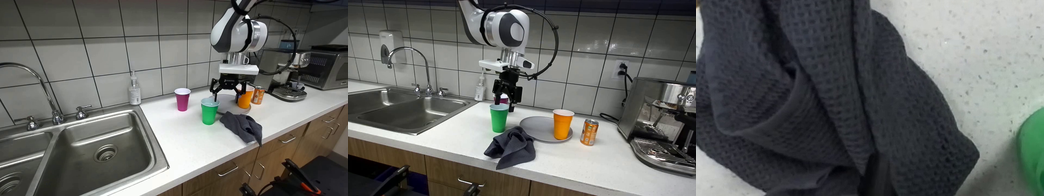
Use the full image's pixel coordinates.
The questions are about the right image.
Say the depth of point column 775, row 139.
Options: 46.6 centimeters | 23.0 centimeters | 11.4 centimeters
23.0 centimeters
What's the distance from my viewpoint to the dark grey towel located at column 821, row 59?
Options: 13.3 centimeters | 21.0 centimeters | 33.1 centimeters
21.0 centimeters
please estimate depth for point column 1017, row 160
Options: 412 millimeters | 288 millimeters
288 millimeters
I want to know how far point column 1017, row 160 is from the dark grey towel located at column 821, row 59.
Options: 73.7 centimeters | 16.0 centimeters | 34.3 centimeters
16.0 centimeters
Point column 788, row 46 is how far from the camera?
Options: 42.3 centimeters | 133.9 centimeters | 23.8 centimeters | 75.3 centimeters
23.8 centimeters
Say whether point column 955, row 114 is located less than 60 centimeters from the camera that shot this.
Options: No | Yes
Yes
